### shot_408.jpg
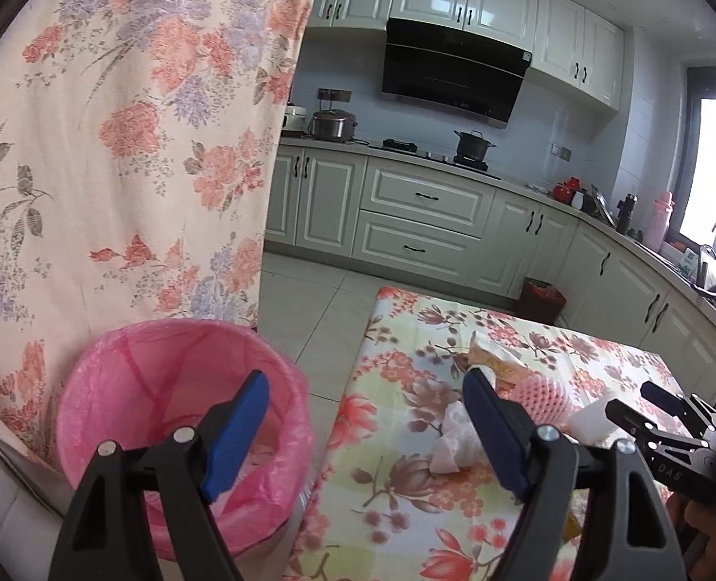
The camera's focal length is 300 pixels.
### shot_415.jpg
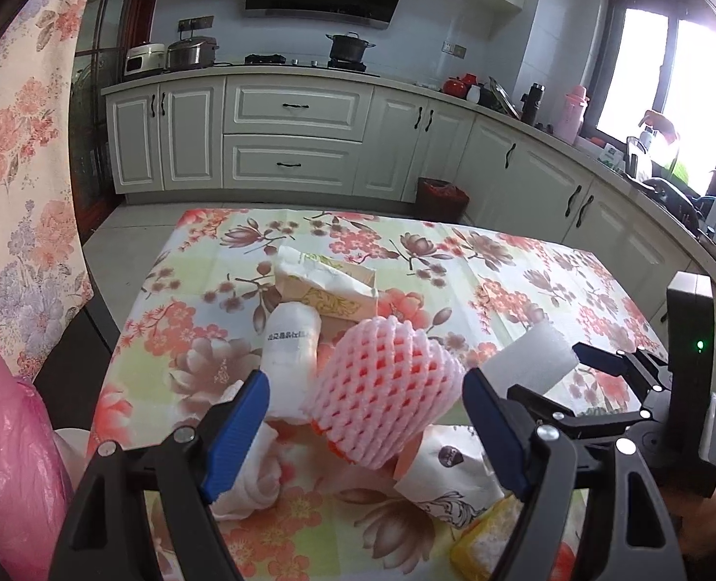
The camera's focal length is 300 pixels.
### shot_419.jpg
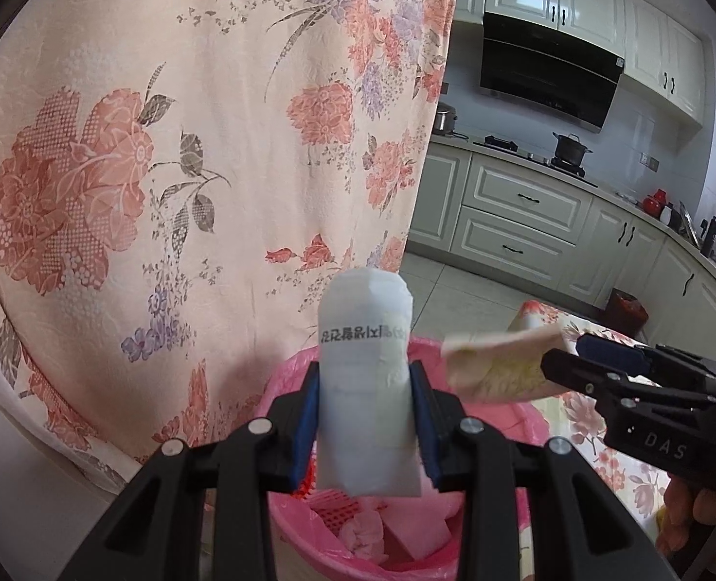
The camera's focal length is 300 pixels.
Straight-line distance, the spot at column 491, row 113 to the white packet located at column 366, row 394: 2237 mm.
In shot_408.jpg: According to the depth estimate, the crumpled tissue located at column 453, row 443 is 246 mm from the camera.
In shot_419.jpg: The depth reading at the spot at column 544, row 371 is 146 mm.
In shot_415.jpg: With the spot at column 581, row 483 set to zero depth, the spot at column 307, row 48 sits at 1368 mm.
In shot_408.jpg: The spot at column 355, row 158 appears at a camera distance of 1598 mm.
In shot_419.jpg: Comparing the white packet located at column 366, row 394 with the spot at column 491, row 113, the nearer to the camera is the white packet located at column 366, row 394.
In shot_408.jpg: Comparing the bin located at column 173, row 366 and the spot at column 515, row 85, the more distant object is the spot at column 515, row 85.
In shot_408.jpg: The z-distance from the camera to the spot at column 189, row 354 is 301 mm.
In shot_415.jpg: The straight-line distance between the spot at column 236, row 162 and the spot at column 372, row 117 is 754 mm.
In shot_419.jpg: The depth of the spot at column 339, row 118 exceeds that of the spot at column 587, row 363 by 142 mm.
